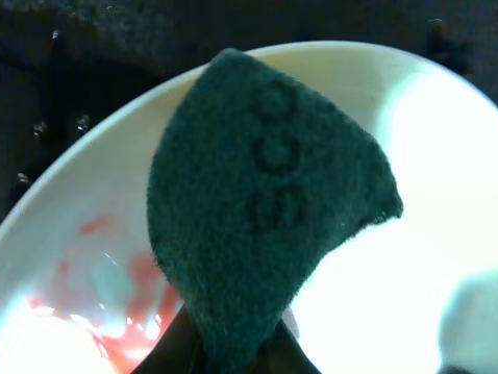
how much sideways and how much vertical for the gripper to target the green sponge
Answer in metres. right by 0.009, up by 0.045
